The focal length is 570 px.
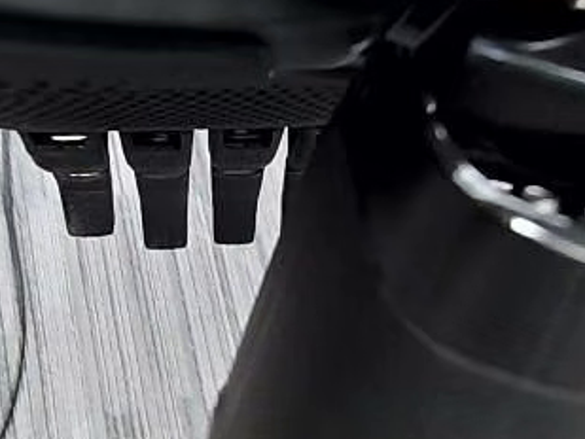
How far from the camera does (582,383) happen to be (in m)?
0.066

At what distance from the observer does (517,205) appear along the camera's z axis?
0.199 ft

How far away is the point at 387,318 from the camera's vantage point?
0.224 feet

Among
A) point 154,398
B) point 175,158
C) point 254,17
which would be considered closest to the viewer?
point 254,17

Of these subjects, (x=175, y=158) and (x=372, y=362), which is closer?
(x=372, y=362)

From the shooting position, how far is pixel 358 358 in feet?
0.235

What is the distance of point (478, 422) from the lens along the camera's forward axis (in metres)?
0.068

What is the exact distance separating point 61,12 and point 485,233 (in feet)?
0.159

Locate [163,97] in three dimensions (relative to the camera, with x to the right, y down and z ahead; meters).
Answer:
(-0.017, -0.016, 0.074)

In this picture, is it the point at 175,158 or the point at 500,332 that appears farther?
the point at 175,158

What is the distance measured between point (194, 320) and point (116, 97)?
62.3cm

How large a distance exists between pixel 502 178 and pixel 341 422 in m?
0.036

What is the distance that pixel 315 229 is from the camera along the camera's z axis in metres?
0.078

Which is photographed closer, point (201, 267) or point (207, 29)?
point (207, 29)

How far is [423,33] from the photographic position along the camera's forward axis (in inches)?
2.54

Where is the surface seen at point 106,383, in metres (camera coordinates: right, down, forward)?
(-0.205, 0.180, 0.623)

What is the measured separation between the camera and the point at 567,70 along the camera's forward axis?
6.3cm

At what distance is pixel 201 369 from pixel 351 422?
0.623m

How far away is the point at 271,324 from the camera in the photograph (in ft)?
0.286

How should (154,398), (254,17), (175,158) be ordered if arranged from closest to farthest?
(254,17) < (175,158) < (154,398)

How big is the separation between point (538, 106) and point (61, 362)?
62.3 cm

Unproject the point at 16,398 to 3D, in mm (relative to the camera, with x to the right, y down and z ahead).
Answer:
(-285, 184, 572)

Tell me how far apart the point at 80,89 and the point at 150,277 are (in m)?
0.620
